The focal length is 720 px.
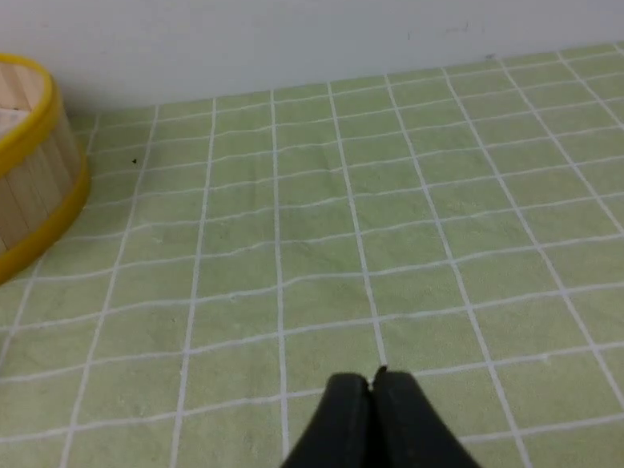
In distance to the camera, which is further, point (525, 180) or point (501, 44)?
point (501, 44)

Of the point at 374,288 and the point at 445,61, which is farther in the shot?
the point at 445,61

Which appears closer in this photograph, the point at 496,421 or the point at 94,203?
the point at 496,421

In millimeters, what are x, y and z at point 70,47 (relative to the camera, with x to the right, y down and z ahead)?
(-190, -147, 585)

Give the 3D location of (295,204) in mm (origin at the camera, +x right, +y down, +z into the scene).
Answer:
(-10, -18, 458)

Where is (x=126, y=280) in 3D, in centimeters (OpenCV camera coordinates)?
(-10.5, 2.6, 41.7)

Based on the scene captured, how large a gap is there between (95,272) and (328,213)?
140mm

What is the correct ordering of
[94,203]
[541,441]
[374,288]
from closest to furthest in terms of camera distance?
[541,441] < [374,288] < [94,203]

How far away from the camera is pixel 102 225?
0.469 metres

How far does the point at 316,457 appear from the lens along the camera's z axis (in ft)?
0.286

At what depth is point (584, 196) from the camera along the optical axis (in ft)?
1.382

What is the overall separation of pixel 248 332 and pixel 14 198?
0.172 metres

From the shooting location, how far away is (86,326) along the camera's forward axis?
38.8cm

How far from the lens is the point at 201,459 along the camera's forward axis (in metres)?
0.306

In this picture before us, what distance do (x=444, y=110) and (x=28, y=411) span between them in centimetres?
34.6

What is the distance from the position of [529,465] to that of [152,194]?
308mm

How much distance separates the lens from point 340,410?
0.099 metres

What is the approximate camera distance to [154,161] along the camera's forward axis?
20.88 inches

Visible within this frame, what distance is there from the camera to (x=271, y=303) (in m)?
0.381

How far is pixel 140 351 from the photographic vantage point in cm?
36.6

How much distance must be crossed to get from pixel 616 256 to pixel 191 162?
11.51 inches

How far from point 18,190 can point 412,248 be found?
0.763 ft

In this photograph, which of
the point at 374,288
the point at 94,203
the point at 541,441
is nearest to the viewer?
the point at 541,441
